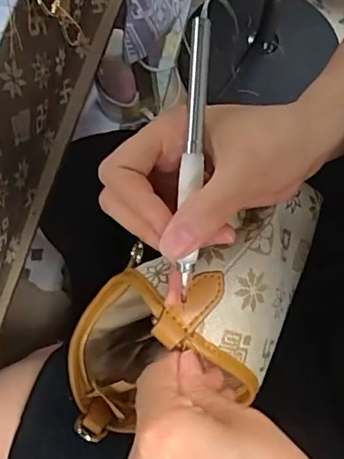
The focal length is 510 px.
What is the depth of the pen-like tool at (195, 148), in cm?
24.7
